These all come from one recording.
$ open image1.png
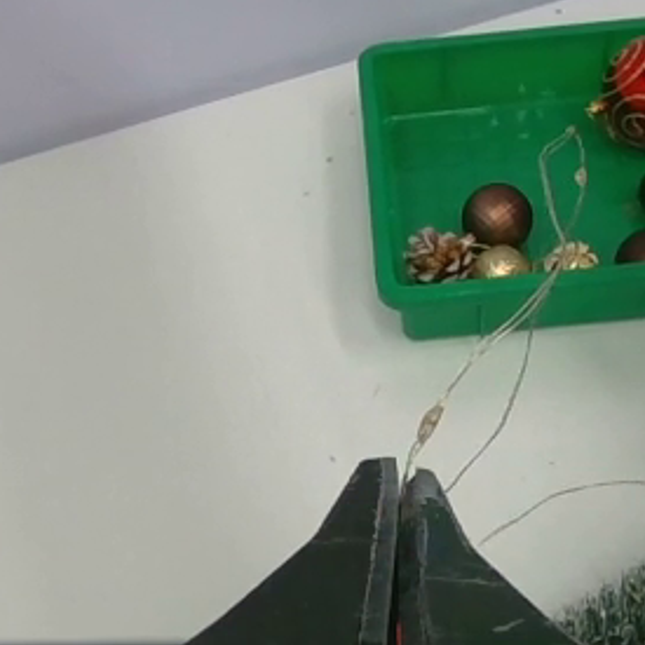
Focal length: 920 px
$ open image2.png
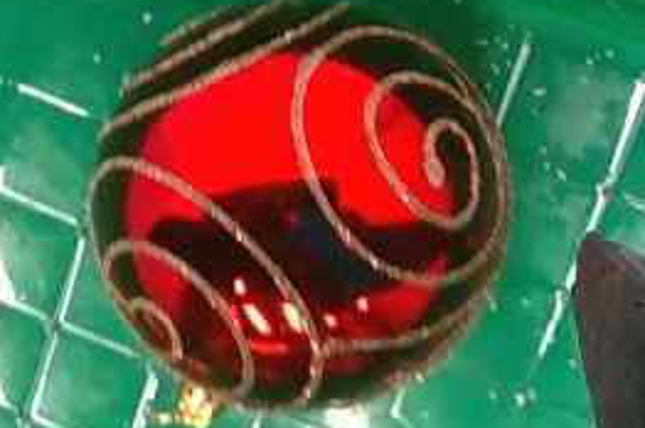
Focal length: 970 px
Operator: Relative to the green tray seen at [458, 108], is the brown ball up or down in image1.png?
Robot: down
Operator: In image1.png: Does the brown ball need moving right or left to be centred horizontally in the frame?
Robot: left
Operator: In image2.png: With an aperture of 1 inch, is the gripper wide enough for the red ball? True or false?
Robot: False.
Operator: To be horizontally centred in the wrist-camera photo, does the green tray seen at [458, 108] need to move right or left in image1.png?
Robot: left
